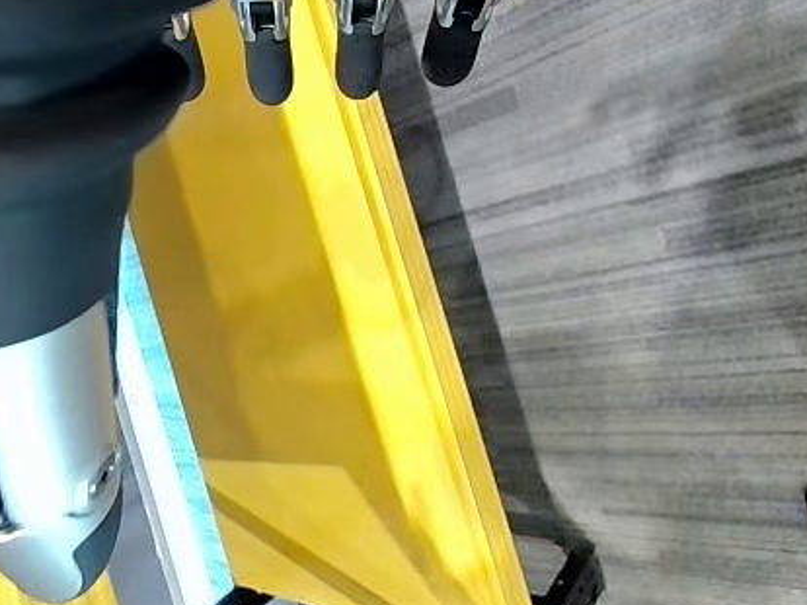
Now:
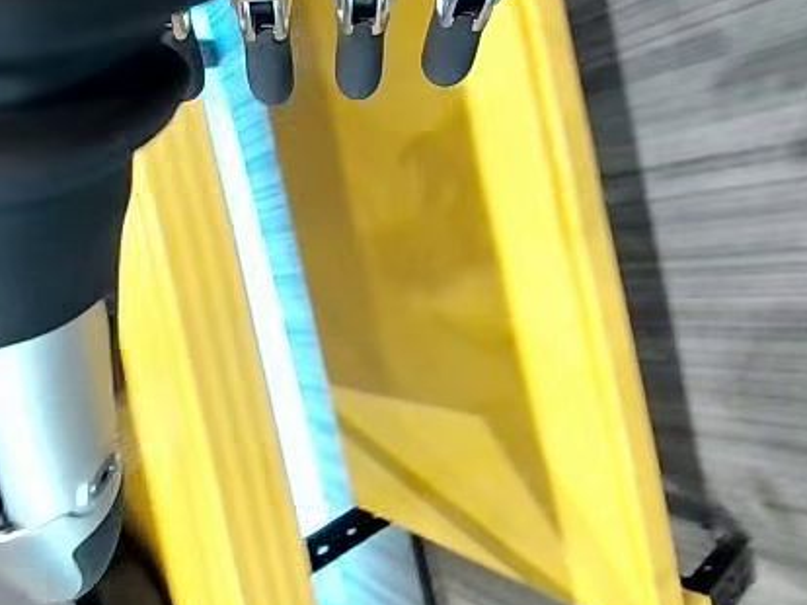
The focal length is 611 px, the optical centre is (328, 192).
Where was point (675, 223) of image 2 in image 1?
[495, 259]
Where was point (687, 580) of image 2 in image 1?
[542, 599]
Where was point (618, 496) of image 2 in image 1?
[467, 525]
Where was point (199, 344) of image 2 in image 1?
hidden
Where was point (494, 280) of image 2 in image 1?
[341, 328]
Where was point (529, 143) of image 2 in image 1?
[354, 197]
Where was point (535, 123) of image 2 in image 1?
[357, 179]
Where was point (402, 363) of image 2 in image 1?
[266, 425]
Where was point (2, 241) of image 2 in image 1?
on the gripper
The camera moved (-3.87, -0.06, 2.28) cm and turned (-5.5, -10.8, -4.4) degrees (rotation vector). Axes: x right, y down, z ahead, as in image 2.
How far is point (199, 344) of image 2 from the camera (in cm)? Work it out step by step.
In image 1: hidden, so can't triangulate
Depth ≈ 25.5 cm
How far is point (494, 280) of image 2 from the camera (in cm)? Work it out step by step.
In image 1: (341, 328)
Lens distortion: small
Corrected for the turn = (341, 328) rotated by (5.5, 10.8, 4.4) degrees = (448, 275)
Disparity in x = 448 - 494 = -46 px
Pixels from centre = 448 - 328 = 120 px
Depth = (focal length · move right - pixels from centre · move ahead) / disparity = (611 · (-3.87) - 120 · 2.28) / (-46) = (-2364.57 - 273.6) / (-46) = -2638.17 / (-46) = 57.4 cm
